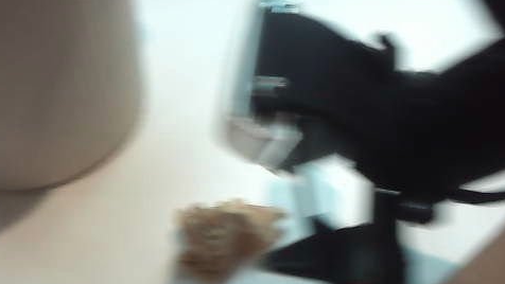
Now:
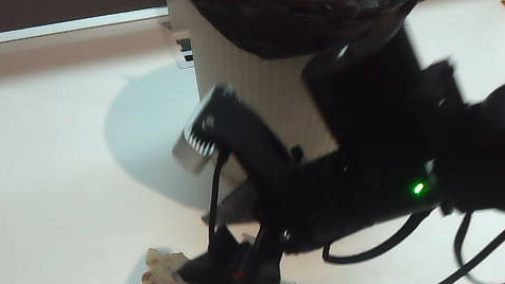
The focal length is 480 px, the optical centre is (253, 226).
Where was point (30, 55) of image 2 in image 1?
out of view
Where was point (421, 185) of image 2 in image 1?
moved
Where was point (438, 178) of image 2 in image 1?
moved
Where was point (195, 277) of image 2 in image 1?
moved
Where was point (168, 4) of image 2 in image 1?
out of view
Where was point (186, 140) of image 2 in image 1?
moved
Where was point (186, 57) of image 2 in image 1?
out of view
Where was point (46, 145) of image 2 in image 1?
out of view
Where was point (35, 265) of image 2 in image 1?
out of view
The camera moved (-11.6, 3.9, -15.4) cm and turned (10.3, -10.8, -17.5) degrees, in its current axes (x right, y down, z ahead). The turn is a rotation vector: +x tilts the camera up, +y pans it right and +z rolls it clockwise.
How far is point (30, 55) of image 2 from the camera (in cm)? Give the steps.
Same point in image 1: out of view, so can't triangulate
Depth by eye ≈ 73.2 cm
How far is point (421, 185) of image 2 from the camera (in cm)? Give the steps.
Same point in image 1: it moved, so can't triangulate
Depth by eye ≈ 28.4 cm
